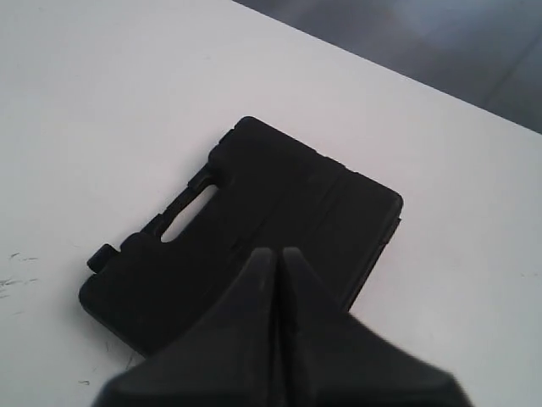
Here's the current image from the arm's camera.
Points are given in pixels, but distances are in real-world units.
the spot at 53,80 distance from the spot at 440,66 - 0.620 m
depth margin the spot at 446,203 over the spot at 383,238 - 0.085 m
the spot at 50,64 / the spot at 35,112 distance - 0.089 m
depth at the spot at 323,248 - 0.408 m
